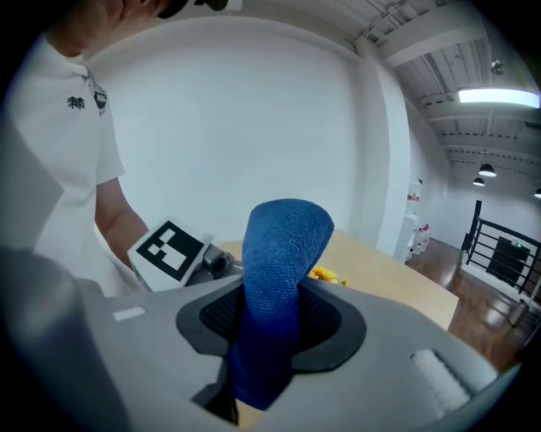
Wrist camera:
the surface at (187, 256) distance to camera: 4.5 in
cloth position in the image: (279, 278)
